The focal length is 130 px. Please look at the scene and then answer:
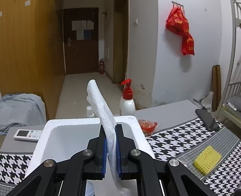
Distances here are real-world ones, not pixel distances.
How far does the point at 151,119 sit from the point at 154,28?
1.165 meters

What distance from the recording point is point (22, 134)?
13.16 inches

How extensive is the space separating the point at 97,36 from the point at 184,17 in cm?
280.6

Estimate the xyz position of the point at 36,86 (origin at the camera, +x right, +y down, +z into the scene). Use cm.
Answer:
(-88.5, -12.0, 111.1)

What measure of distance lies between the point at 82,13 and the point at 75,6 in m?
0.325

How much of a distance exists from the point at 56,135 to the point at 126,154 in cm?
17.4

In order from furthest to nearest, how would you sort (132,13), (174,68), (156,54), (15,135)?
(132,13) → (174,68) → (156,54) → (15,135)

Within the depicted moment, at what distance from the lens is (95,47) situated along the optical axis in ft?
11.392

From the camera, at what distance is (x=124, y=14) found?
204.3 centimetres

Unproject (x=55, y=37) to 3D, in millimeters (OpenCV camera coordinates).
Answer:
(-1233, -1170, 1979)

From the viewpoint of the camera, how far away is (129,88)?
330 millimetres

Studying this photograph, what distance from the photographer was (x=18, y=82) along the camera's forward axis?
39.68 inches

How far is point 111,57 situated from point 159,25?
193.2cm

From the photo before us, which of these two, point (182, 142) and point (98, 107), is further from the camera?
point (182, 142)

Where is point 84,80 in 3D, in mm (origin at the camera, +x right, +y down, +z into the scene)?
(-961, -475, 3183)

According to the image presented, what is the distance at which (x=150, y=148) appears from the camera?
0.549ft

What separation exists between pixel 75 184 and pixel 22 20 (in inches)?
55.65

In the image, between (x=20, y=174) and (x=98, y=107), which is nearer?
(x=98, y=107)

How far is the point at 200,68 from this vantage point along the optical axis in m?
1.638

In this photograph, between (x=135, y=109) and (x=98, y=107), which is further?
(x=135, y=109)

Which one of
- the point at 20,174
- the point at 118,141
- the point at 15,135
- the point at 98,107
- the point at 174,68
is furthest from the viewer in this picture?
the point at 174,68

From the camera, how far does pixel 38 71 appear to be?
1.066 m

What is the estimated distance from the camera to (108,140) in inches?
3.87
